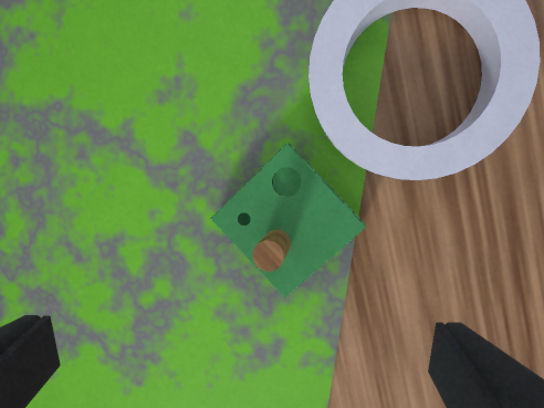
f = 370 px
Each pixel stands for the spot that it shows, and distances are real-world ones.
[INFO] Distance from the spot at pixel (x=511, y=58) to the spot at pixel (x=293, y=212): 13 centimetres
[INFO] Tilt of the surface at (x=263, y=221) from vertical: 90 degrees
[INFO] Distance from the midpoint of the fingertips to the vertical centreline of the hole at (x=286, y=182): 4 centimetres
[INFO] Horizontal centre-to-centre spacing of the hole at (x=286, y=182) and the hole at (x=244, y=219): 3 centimetres
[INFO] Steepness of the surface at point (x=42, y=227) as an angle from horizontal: 0 degrees
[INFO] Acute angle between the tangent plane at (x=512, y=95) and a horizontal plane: 0 degrees
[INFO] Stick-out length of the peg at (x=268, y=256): 3 centimetres
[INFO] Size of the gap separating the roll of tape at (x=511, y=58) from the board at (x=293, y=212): 2 centimetres
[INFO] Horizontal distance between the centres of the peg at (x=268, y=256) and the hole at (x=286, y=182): 4 centimetres
